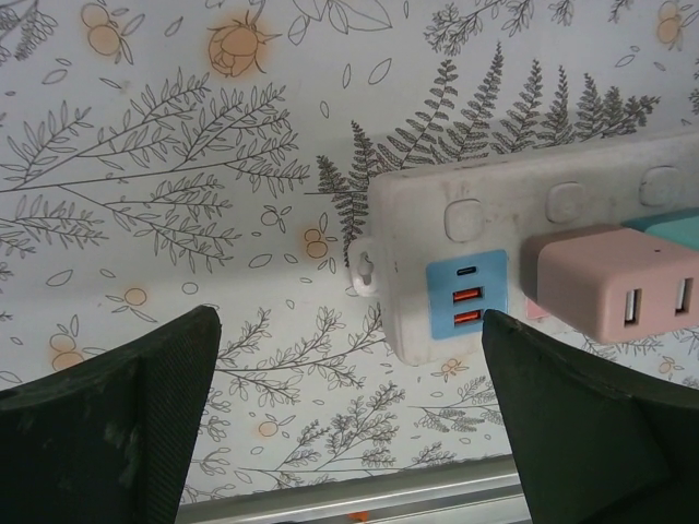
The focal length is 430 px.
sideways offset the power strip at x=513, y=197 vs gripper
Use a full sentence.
The lateral offset of the power strip at x=513, y=197 from the gripper fingertips is 2.4 in right.
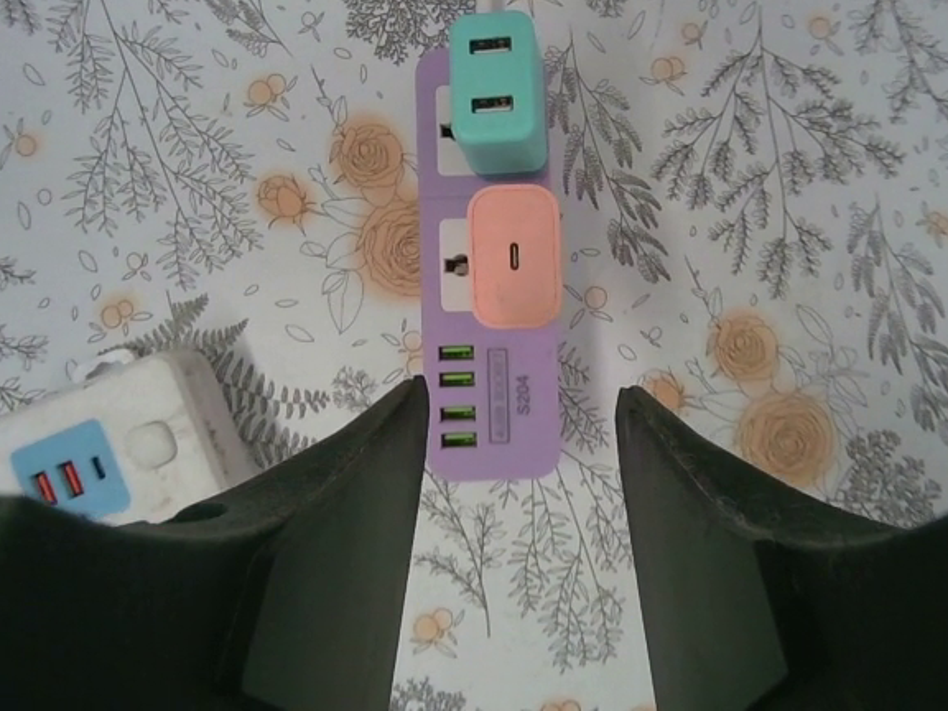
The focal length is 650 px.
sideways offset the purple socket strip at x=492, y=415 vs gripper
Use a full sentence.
The lateral offset of the purple socket strip at x=492, y=415 from the gripper fingertips is 0.4 in left.
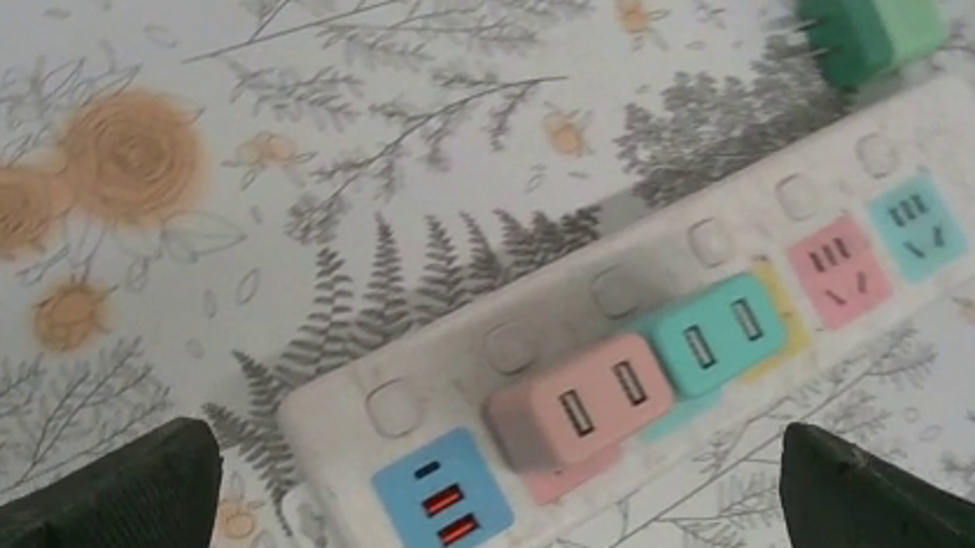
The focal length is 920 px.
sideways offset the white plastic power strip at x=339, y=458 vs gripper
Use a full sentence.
The lateral offset of the white plastic power strip at x=339, y=458 from the gripper fingertips is 1.8 in left.
